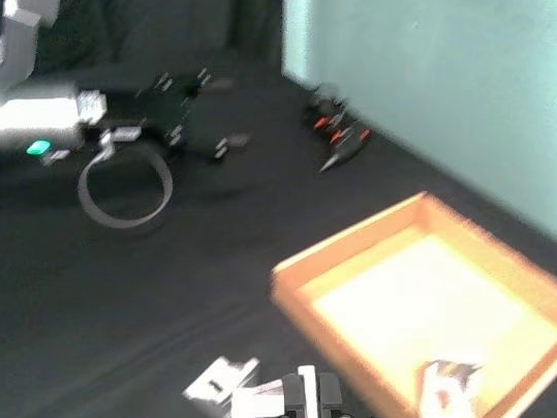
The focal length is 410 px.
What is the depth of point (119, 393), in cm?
30.2
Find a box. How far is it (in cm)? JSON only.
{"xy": [411, 284], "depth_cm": 40.1}
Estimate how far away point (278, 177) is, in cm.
51.8
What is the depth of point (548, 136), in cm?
68.6
